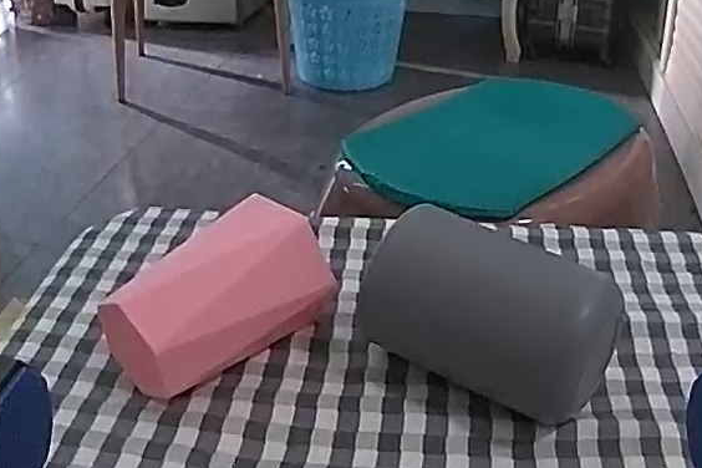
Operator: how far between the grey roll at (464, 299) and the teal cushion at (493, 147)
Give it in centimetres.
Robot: 38.3
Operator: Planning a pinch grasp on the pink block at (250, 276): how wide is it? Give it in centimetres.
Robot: 5.8
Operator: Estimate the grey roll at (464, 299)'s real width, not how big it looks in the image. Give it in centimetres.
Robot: 6.8
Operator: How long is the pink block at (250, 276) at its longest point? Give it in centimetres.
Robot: 10.7
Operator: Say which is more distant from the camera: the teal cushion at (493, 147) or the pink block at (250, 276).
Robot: teal cushion
